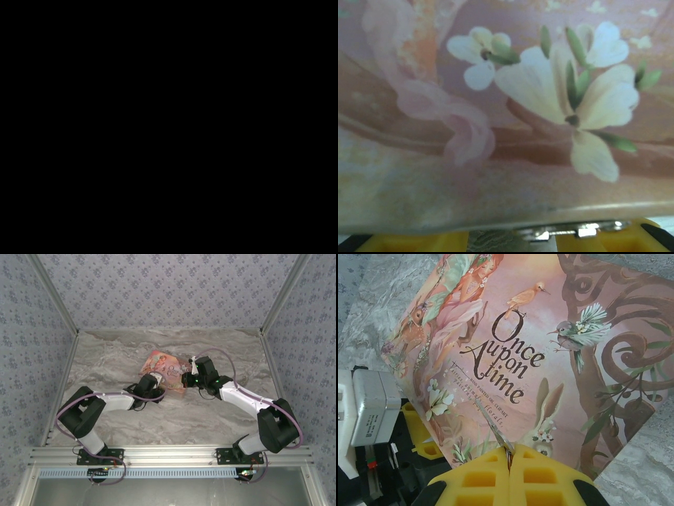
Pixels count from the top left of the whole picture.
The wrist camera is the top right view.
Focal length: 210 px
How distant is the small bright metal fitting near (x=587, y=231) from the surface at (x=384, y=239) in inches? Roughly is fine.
2

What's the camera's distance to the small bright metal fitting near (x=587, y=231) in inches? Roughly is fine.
2

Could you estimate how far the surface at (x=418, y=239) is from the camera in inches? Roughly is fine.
2

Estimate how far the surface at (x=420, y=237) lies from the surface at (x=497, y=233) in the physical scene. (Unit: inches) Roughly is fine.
2

